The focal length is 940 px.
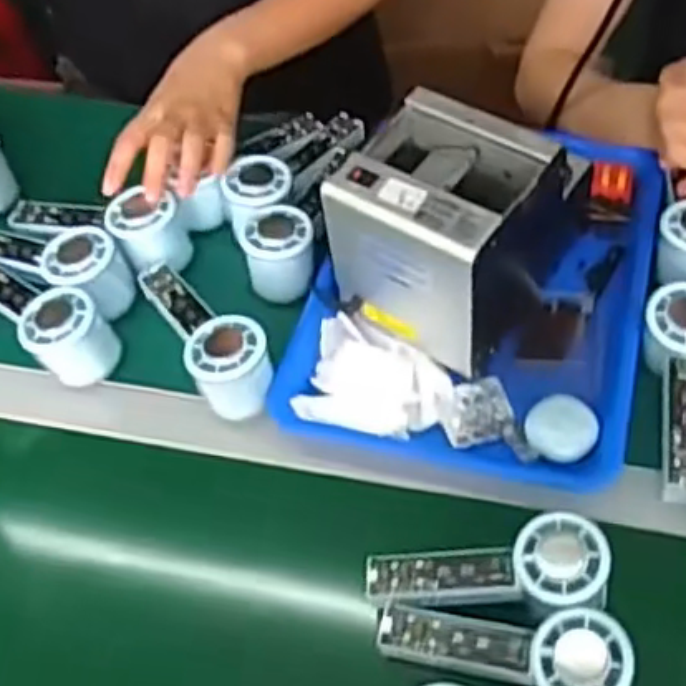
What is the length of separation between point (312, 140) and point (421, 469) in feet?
1.015

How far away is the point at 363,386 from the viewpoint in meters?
0.692

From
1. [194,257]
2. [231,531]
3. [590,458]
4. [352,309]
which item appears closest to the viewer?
[590,458]

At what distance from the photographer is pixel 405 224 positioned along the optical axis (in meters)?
0.605

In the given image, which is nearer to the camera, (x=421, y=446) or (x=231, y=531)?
(x=421, y=446)

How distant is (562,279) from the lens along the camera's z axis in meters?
0.727

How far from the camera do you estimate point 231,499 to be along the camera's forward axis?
1.093 metres

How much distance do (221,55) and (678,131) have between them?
1.270ft

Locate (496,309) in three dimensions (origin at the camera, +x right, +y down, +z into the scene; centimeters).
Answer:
(11.9, -2.6, 71.9)

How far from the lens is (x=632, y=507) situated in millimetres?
624

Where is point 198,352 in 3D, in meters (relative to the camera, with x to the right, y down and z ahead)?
(-0.100, 0.006, 0.671)

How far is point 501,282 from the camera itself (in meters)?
0.718

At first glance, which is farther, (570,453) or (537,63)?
(537,63)

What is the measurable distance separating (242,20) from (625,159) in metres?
0.350

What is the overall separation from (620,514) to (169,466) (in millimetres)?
599

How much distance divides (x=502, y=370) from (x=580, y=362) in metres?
0.059

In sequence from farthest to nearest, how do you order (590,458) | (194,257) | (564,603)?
1. (194,257)
2. (590,458)
3. (564,603)

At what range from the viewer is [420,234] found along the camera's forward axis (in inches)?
23.52

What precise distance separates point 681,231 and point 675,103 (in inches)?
4.28

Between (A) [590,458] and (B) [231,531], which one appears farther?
(B) [231,531]

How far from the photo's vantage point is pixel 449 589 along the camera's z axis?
59.4cm

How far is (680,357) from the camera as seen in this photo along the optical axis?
635 mm

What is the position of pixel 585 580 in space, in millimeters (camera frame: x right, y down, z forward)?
(145, 142, 558)
